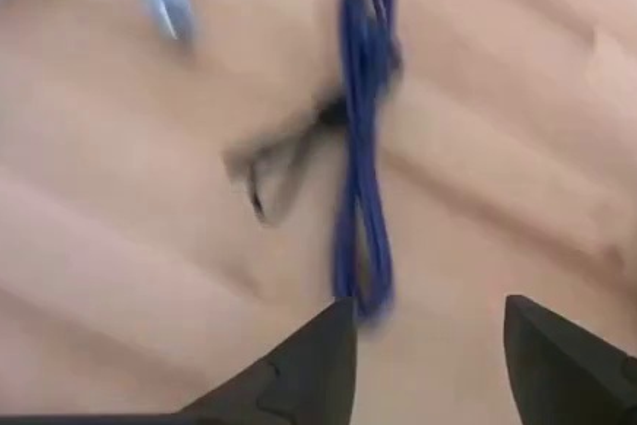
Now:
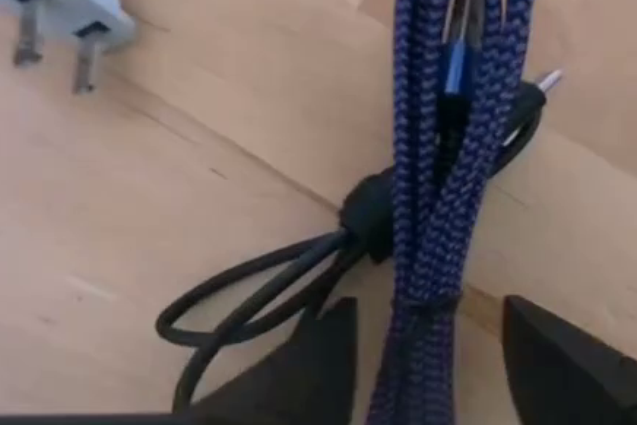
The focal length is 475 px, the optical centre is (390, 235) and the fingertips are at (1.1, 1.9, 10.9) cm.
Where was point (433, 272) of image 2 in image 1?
[360, 120]
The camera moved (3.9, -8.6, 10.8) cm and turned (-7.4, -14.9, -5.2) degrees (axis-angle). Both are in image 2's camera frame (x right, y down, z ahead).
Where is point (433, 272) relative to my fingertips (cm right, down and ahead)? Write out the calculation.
Same point in image 1: (360, 120)
Lens distortion: small
Without the rotation = (360, 120) rotated by (7.4, 14.9, 5.2) degrees = (500, 53)
Shift in y = 53 − 272 = -219 px
Pixels from centre = 53 − 235 = -182 px
Depth = (focal length × move down − pixels from centre × move ahead) / shift = (475 × (-8.6) − (-182) × 10.8) / (-219) = (-4085 − (-1965.6)) / (-219) = -2119.4 / (-219) = 9.7 cm
Right of the camera = (x − centre x) × depth / focal length = (433 − 390) × 9.7 / 475 = 0.9 cm
Down from the camera = (y − centre y) × depth / focal length = (272 − 235) × 9.7 / 475 = 0.8 cm
Offset = (right, down, depth) − fingertips = (0.9, 0.8, 9.7) − (1.1, 1.9, 10.9) = (-0.2, -1.1, -1.2) cm
Between the fingers? maybe
